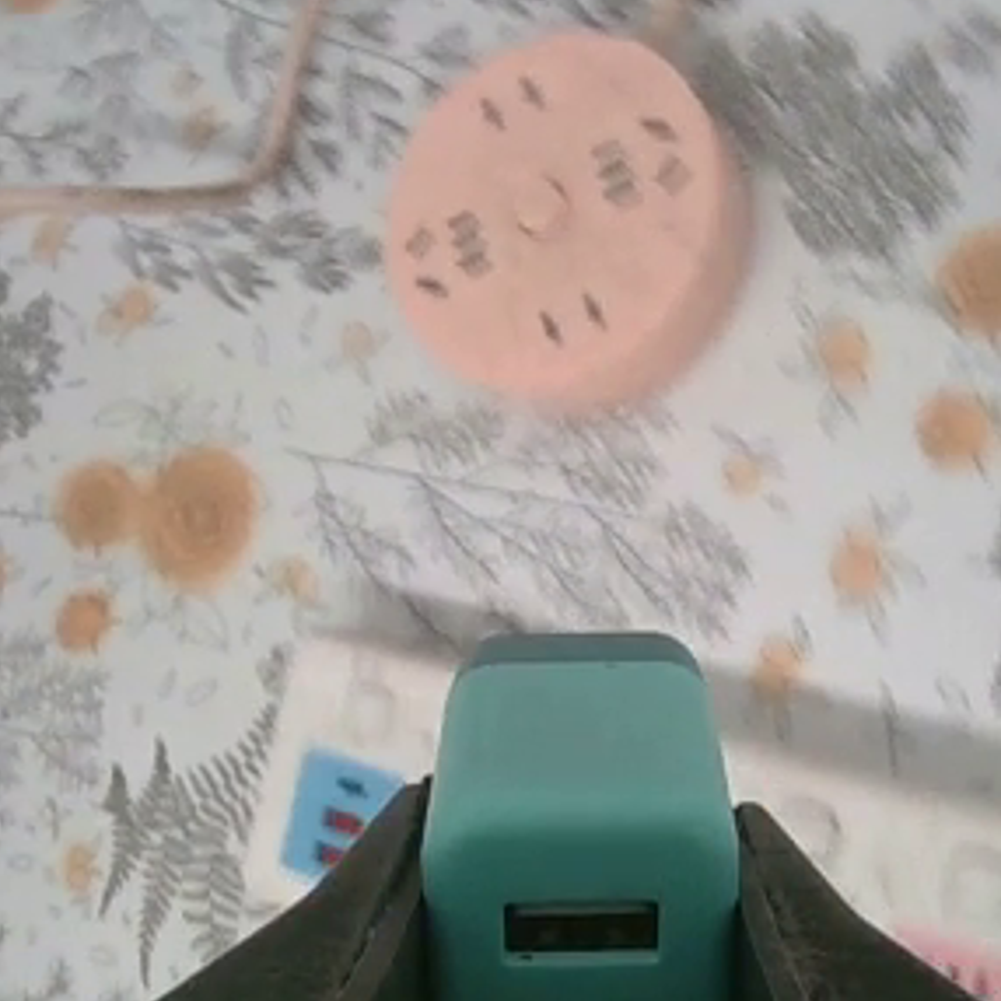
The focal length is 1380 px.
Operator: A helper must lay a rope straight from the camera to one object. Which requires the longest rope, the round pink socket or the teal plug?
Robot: the round pink socket
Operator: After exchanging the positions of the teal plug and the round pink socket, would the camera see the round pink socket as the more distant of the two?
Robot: no
